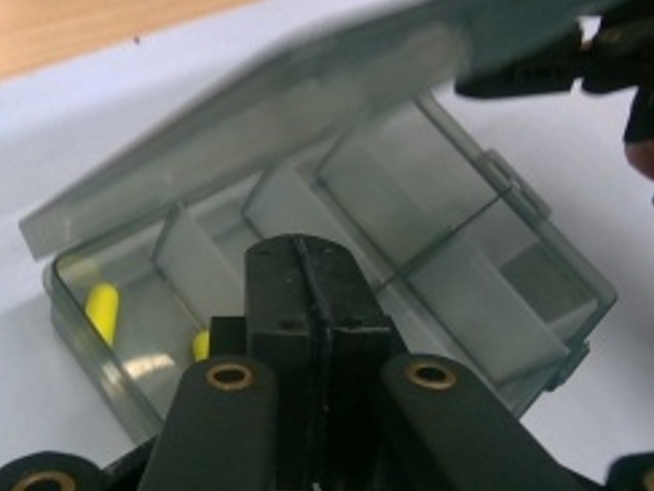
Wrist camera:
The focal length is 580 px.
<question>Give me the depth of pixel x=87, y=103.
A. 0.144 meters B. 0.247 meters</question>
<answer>B. 0.247 meters</answer>
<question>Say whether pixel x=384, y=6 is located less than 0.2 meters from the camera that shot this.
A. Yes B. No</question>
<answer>B. No</answer>
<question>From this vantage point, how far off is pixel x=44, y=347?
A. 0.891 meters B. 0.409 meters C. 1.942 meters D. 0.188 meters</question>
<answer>D. 0.188 meters</answer>
